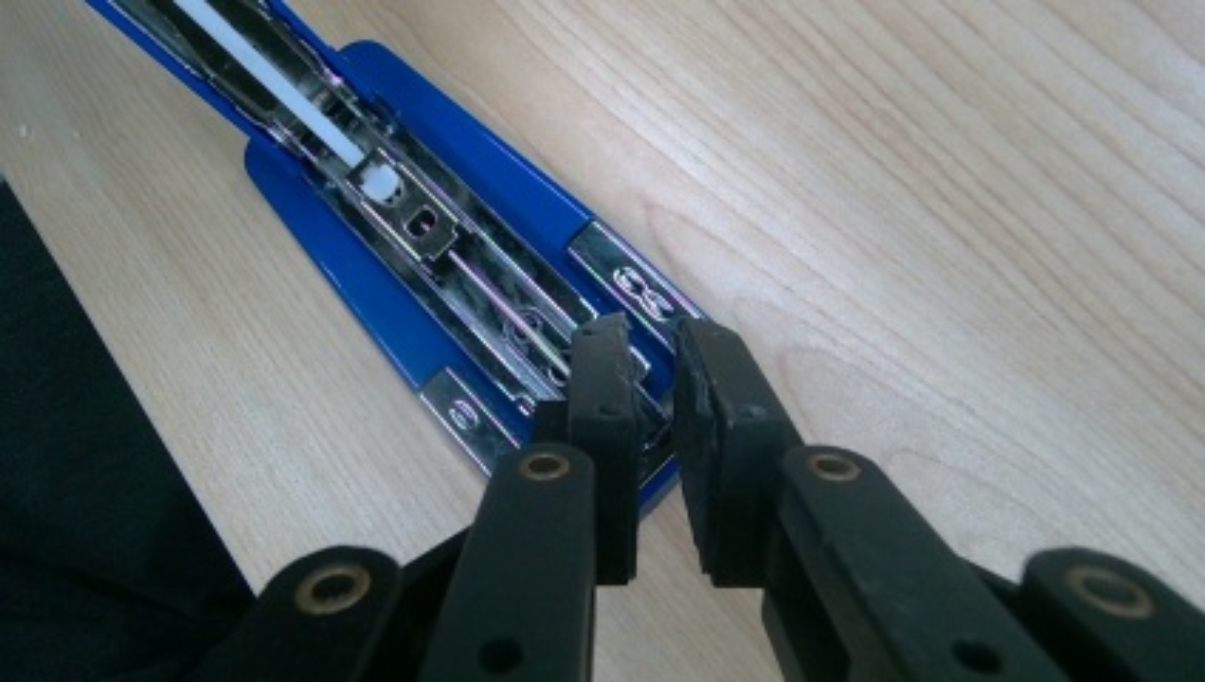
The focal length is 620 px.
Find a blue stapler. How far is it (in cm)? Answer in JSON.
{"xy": [467, 257], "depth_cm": 13.8}
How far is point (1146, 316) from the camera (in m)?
0.126
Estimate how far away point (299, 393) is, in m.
0.150
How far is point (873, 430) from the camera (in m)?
0.129
